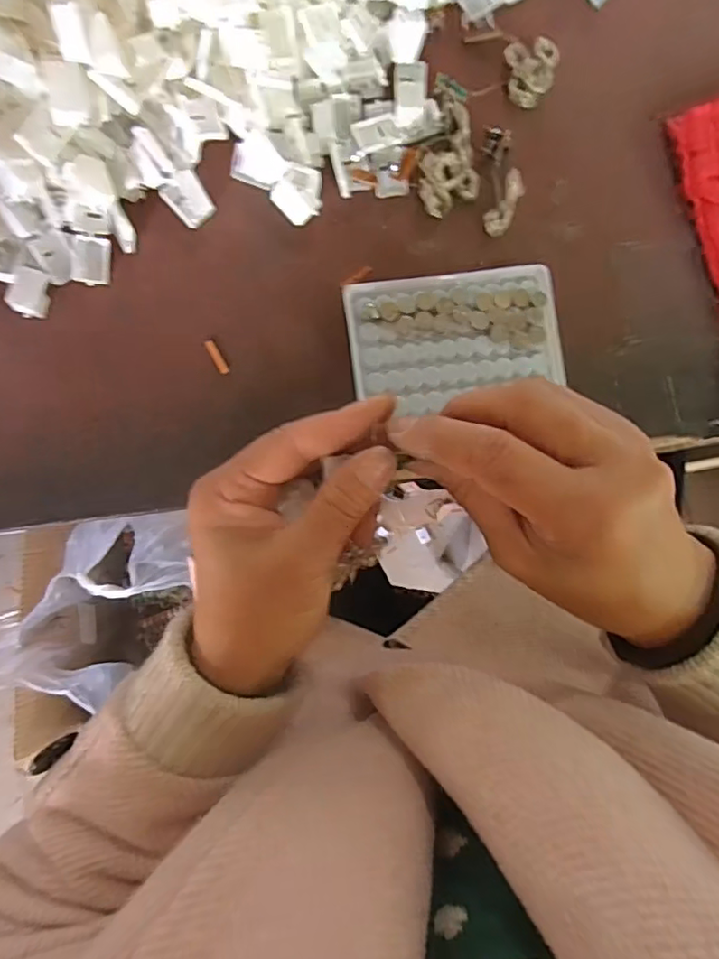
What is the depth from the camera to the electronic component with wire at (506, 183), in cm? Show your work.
Edge pixels: (498, 127), (496, 238)
Physical span across the view ≈ 7.0 cm
Span in the image = √((498 − 496)² + (238 − 127)²) = 111 px
Focal length ≈ 580 px
Distance from the camera = focal length × physical span / span in the image = 580 × 7.0 / 111 = 36.6 cm
